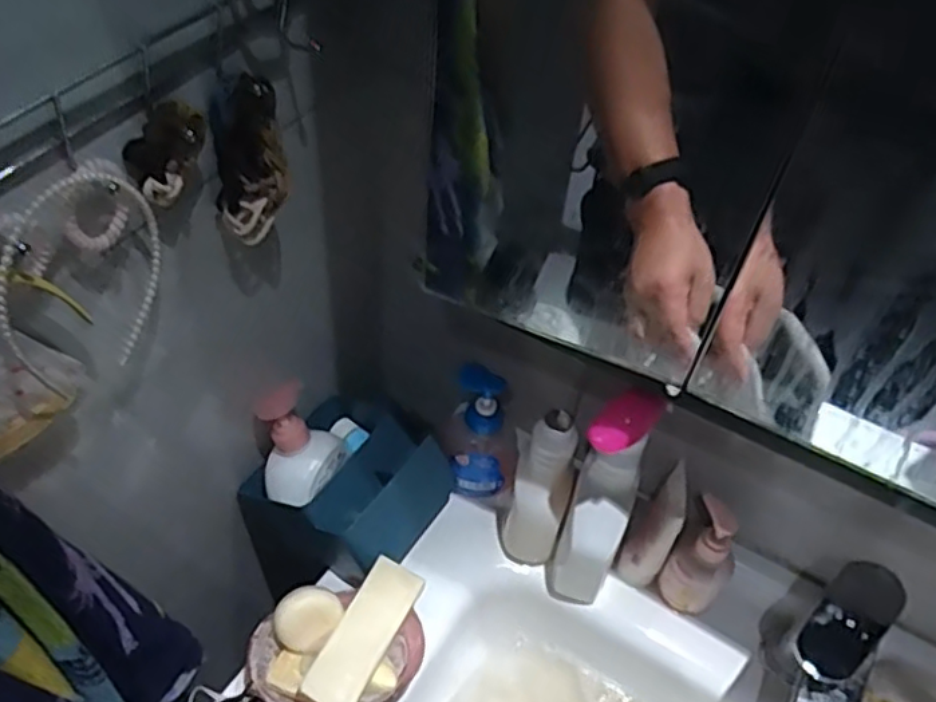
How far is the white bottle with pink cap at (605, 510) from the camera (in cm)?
67.4
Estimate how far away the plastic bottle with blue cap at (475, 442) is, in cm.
77.6
